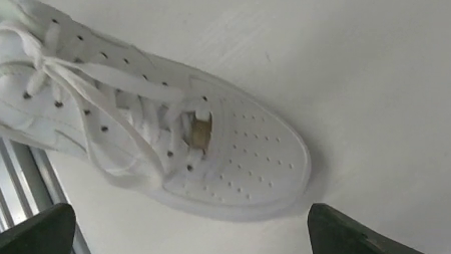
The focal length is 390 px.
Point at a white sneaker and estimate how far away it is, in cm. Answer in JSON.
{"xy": [14, 70], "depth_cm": 17.6}
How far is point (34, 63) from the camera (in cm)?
17.6
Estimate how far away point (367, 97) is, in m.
0.276
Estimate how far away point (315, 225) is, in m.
0.143
